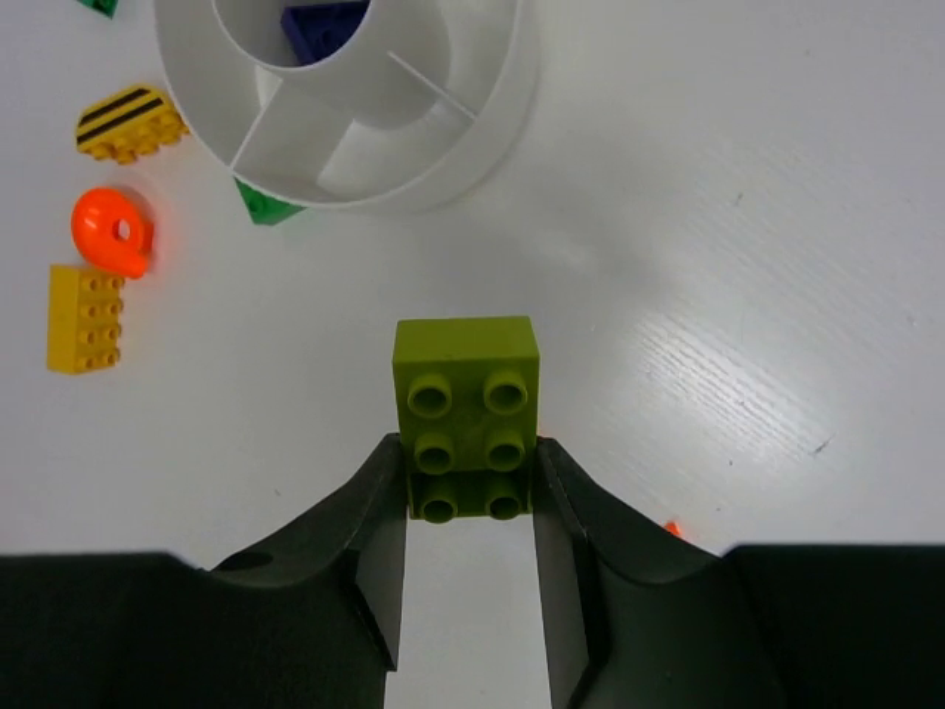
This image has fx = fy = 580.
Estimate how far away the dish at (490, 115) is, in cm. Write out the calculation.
Actual span: about 15.8 cm
Edge pixels: (177, 106), (530, 106)
Span in the image = 530 - 177 = 353 px
Depth = focal length * actual span / span in the image = 580 * 15.8 / 353 = 26.0 cm
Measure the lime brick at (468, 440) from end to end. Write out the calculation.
Actual span: about 4.9 cm
Edge pixels: (465, 318), (471, 515)
Span in the image = sqrt((471 - 465)^2 + (515 - 318)^2) = 197 px
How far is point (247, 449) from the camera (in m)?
0.363
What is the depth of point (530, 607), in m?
0.344
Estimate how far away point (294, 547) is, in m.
0.078
